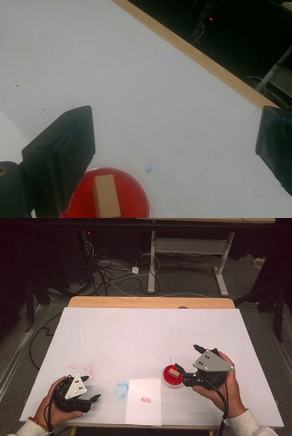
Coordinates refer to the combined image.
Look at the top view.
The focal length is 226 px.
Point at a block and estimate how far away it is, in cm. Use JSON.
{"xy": [107, 200], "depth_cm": 17.2}
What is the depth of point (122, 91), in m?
0.33
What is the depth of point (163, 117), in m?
0.32
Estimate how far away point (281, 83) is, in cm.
157.8
